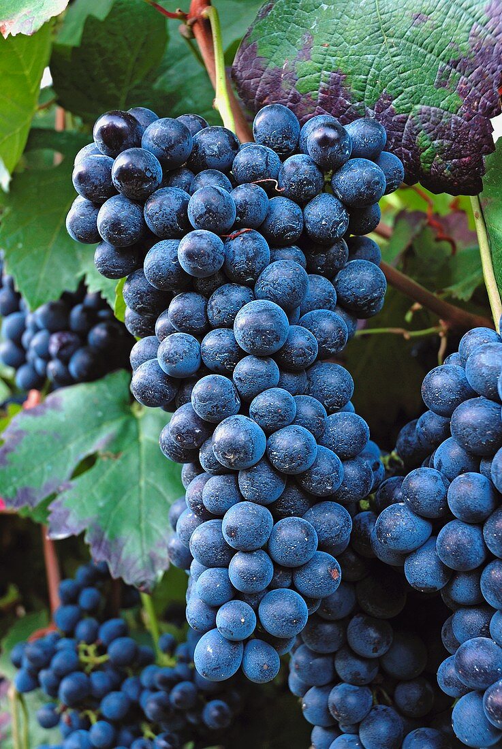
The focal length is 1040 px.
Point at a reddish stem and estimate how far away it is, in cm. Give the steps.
Pixel: (434, 301)
Edge pixels: (380, 267), (492, 327)
Size in the image = sqrt((492 - 380)^2 + (327 - 267)^2) = 127 px
Physical size: about 4.8 cm
Distance from the camera = focal length * physical size / size in the image = 1040 * 4.8 / 127 = 39.3 cm
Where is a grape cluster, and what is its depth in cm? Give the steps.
Pixel: (246, 347)
Edge pixels: (219, 127), (274, 675)
Size in the image = sqrt((274 - 219)^2 + (675 - 127)^2) = 551 px
Physical size: about 15.4 cm
Distance from the camera = focal length * physical size / size in the image = 1040 * 15.4 / 551 = 29.1 cm
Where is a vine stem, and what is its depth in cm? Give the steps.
Pixel: (220, 71)
Edge pixels: (211, 5), (229, 129)
Size in the image = sqrt((229 - 211)^2 + (129 - 5)^2) = 125 px
Physical size: about 4.0 cm
Distance from the camera = focal length * physical size / size in the image = 1040 * 4.0 / 125 = 33.3 cm
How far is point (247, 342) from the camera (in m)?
0.280
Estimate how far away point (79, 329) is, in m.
0.453
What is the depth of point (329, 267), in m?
0.306
